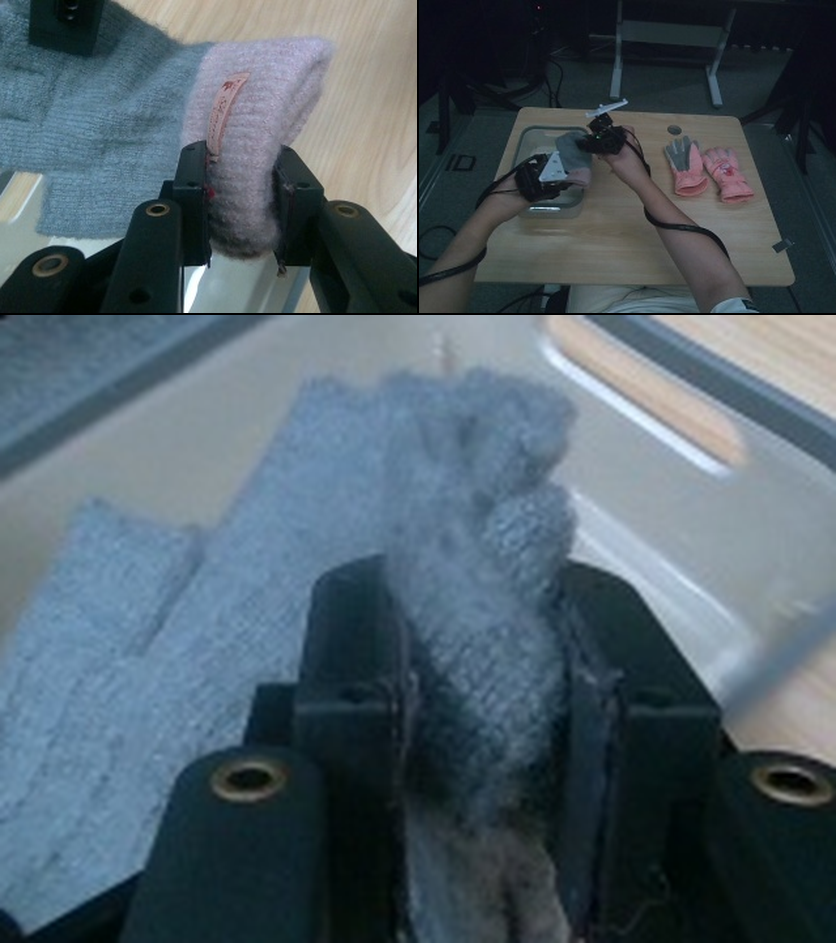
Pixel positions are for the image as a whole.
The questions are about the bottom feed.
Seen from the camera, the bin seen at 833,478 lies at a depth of 24 centimeters.
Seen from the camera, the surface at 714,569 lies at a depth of 30 centimeters.
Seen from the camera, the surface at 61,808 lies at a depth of 12 centimeters.
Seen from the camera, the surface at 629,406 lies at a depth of 29 centimeters.
